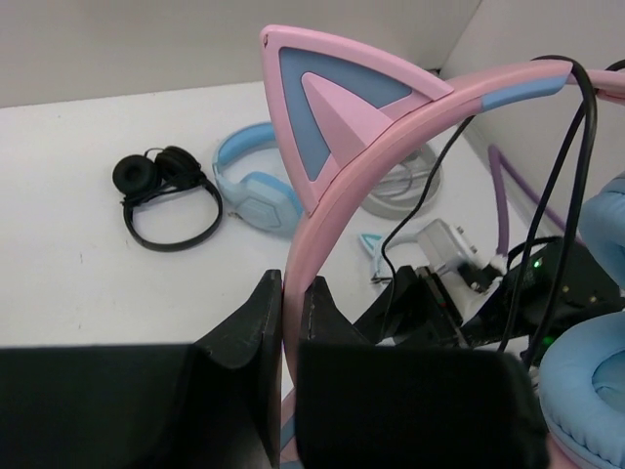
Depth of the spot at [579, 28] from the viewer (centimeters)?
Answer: 68.7 cm.
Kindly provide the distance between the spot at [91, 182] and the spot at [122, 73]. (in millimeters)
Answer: 213 mm.
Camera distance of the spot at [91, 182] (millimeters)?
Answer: 615 mm.
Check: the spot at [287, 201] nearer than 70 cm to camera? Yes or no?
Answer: Yes.
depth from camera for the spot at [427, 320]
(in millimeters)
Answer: 310 mm.
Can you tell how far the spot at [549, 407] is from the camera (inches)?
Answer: 6.6 in.
